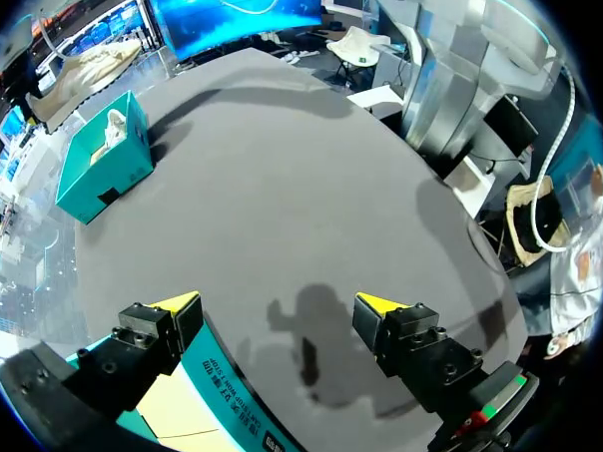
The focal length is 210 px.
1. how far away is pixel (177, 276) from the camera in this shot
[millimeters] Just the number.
350
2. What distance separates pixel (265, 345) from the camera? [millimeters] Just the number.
310
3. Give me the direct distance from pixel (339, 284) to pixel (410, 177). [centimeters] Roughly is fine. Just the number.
31
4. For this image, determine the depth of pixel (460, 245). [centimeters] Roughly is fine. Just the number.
38
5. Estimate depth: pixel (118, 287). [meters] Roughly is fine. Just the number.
0.33
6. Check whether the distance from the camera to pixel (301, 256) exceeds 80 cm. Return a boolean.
False
